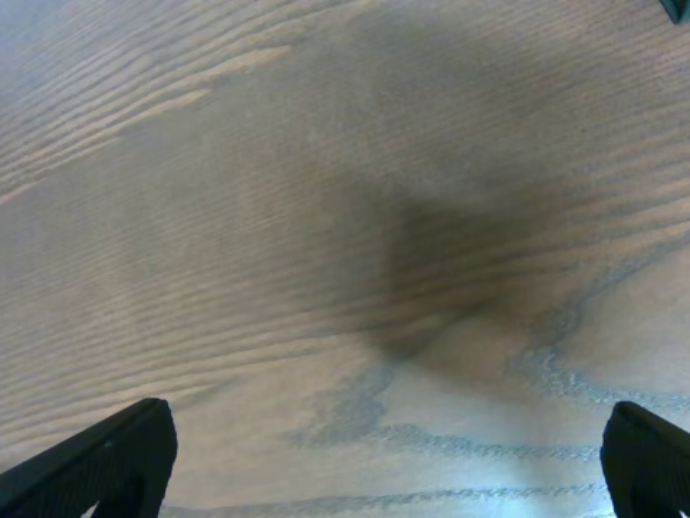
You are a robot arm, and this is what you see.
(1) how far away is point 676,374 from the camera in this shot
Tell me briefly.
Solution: 180mm.
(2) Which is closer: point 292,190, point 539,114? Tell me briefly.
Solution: Should be point 539,114.
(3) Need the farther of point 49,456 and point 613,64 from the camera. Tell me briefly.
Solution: Farther: point 613,64
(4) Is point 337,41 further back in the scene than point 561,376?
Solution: yep
